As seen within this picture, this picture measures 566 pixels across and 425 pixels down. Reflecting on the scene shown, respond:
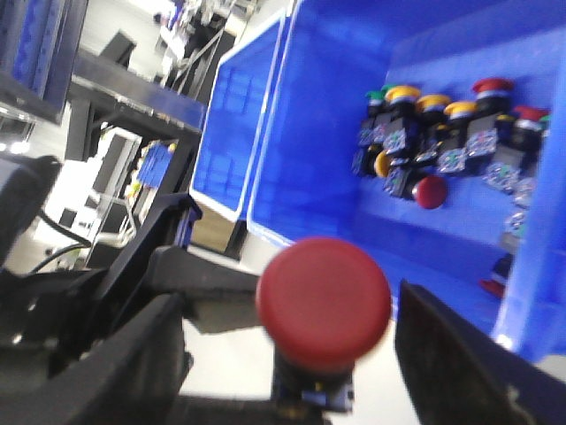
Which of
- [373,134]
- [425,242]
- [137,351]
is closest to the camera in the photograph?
[137,351]

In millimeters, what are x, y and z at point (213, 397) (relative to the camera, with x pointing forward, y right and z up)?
(168, -28, -75)

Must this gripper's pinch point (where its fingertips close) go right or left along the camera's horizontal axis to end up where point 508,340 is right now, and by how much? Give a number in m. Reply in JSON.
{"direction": "right", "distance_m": 0.106}

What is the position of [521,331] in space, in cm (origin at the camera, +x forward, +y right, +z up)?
(20.6, 11.1, -6.0)

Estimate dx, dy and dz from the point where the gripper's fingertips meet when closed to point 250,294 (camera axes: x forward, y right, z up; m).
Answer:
(0.040, -0.014, -0.001)

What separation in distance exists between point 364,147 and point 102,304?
0.491 meters

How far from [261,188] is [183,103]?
1.951 feet

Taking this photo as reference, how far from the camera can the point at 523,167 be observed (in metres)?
0.377

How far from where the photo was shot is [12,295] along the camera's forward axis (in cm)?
16.3

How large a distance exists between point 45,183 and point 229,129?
90.7 centimetres

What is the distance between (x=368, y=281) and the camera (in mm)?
111

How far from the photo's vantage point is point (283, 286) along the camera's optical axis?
11.3 cm

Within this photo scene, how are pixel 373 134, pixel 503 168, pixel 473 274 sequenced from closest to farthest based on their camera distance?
pixel 503 168 < pixel 473 274 < pixel 373 134

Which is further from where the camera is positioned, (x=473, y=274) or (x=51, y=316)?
(x=473, y=274)

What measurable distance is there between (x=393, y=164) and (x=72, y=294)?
441 mm

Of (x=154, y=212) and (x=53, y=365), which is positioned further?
(x=154, y=212)

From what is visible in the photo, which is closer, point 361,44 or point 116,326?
point 116,326

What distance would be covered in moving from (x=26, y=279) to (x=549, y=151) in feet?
0.793

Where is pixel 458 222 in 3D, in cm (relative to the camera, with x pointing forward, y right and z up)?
(45.8, 18.1, -2.0)

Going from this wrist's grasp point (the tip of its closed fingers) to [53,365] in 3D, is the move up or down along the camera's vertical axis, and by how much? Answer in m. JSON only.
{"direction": "down", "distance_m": 0.027}

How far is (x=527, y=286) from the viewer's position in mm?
208

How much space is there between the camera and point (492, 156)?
16.30 inches

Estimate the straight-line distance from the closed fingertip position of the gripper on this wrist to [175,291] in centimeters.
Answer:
7.6

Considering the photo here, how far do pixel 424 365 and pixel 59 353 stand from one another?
13.2 centimetres

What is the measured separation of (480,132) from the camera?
42.6 centimetres

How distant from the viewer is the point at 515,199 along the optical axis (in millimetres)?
371

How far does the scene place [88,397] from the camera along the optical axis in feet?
0.229
